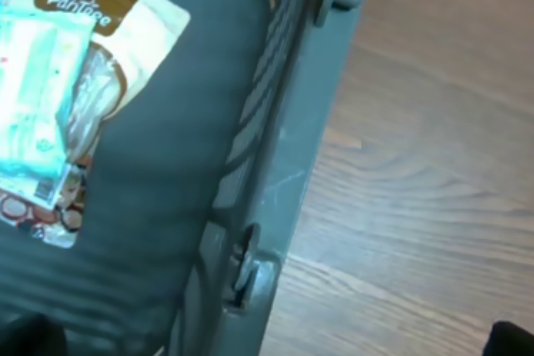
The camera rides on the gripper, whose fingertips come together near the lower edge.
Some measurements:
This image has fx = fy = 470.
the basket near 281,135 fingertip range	83 millimetres
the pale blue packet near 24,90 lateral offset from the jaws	left 181 millimetres
